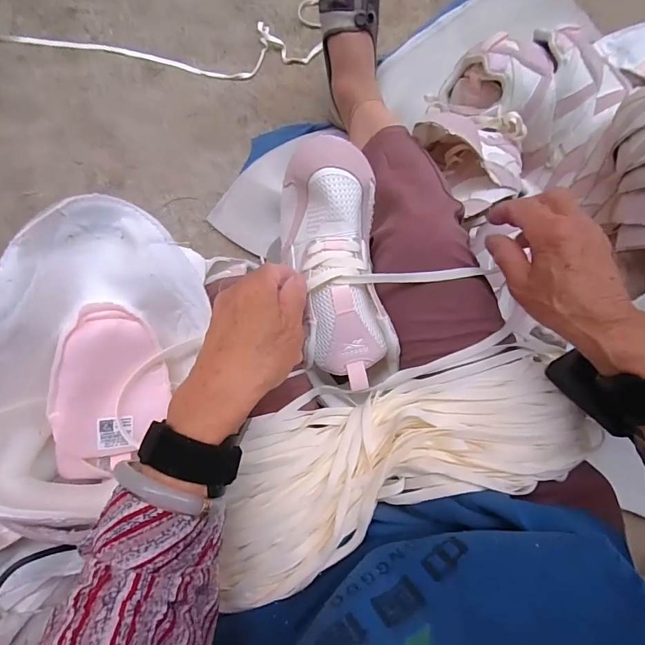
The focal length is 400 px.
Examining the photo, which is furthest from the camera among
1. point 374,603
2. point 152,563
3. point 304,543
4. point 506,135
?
point 506,135

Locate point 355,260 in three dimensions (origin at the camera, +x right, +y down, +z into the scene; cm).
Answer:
(2.8, -5.2, 33.8)

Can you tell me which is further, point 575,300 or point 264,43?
point 264,43

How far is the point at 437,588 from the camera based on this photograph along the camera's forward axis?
24.4 centimetres

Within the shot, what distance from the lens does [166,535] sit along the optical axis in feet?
0.669

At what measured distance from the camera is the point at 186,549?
214 millimetres

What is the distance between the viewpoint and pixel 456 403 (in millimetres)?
339

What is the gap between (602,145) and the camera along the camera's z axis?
1.816 ft

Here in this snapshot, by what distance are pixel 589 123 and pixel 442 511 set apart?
0.563 meters

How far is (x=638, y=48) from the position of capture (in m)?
0.625

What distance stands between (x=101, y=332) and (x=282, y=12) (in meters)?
0.687

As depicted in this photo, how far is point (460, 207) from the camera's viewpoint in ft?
1.343

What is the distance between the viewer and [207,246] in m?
0.692

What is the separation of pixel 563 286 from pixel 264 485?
0.871 ft

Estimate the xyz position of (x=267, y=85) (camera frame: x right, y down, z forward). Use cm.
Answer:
(-9.7, -41.7, 70.3)

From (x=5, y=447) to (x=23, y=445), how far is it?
1.4 cm

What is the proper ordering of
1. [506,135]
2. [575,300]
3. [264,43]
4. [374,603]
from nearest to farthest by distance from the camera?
1. [374,603]
2. [575,300]
3. [506,135]
4. [264,43]

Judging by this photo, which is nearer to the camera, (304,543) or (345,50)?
(304,543)

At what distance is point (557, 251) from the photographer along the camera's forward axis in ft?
0.915

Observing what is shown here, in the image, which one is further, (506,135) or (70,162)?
(70,162)

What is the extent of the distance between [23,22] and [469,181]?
83.3 centimetres

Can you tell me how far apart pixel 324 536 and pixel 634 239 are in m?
0.491

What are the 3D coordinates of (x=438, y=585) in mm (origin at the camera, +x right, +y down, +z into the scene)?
(72, 162, 245)
